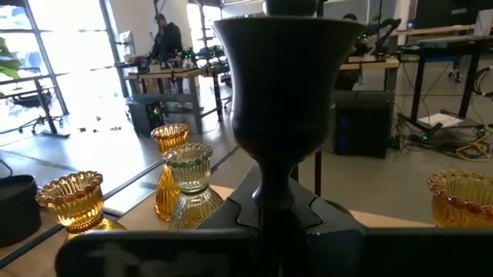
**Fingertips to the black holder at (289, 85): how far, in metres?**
0.051 metres

